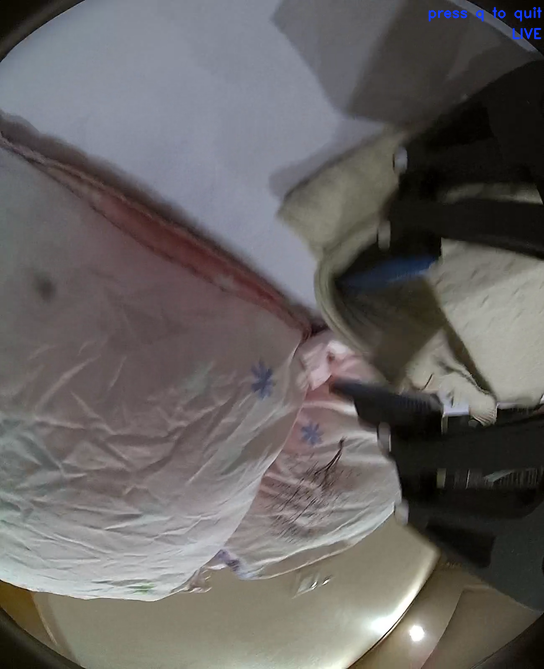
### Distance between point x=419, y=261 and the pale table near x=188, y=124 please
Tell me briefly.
Around 10.5 centimetres.

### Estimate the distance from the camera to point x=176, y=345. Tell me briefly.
Somewhere near 12.0 centimetres.

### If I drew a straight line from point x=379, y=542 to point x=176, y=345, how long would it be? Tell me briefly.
Around 98.1 centimetres.

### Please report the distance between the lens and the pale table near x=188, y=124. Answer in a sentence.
It's 7.5 centimetres away.

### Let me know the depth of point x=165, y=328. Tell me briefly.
Somewhere near 11.8 centimetres.

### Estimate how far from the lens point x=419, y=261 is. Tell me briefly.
6.9 centimetres.

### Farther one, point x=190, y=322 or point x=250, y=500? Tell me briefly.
Probably point x=250, y=500.

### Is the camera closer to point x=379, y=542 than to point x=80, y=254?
No

